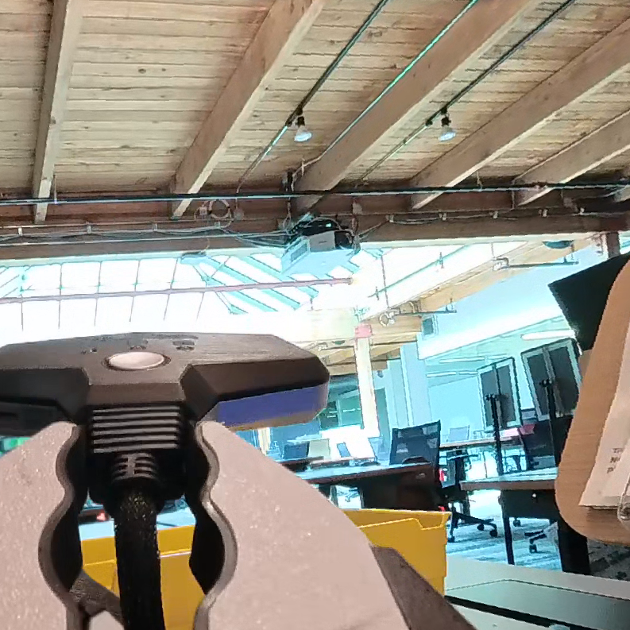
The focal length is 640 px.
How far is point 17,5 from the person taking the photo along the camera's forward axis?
360.8cm

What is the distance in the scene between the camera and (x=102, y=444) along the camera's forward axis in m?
0.123

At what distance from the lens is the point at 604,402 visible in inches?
20.28

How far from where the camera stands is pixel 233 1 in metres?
4.124

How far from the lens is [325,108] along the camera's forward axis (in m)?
5.528

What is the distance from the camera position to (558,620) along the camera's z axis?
56.2cm

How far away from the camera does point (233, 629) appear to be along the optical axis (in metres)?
0.073

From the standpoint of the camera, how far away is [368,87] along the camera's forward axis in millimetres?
5396

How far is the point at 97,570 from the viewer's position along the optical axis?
530mm
